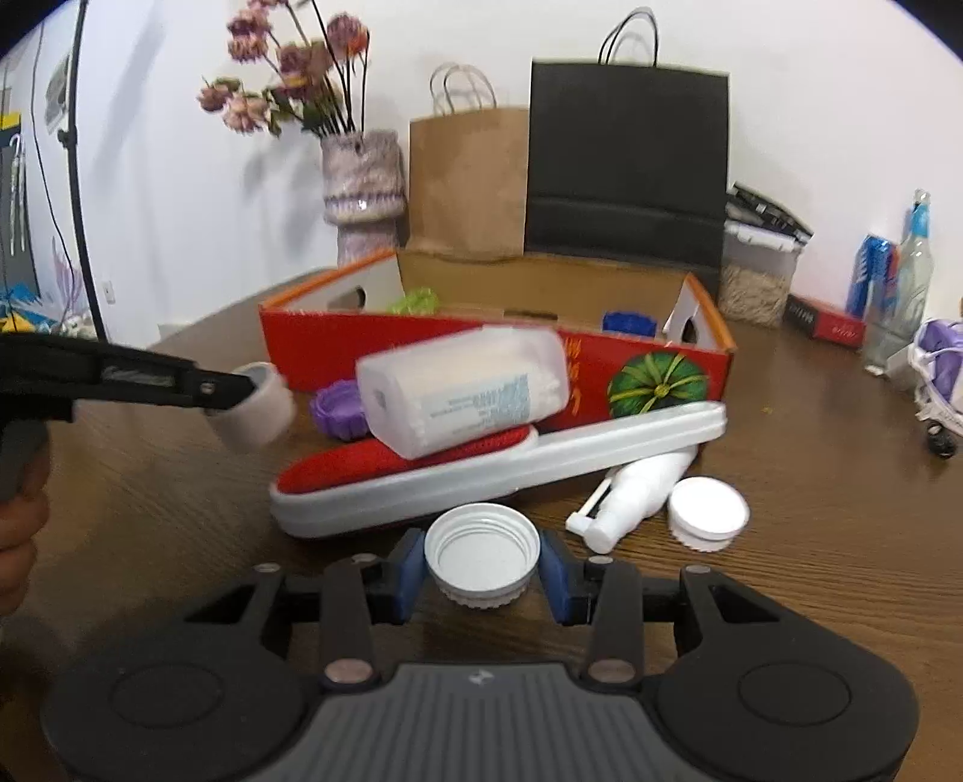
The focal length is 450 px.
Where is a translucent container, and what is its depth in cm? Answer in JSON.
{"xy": [463, 385], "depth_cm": 18.7}
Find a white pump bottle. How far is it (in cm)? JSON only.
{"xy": [638, 493], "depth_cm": 19.7}
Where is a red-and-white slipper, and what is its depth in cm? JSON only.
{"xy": [499, 464], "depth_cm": 19.4}
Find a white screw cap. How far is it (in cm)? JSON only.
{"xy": [481, 550], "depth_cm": 13.5}
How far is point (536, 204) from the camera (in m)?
0.518
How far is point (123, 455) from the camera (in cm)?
26.6
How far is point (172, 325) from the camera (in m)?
1.090
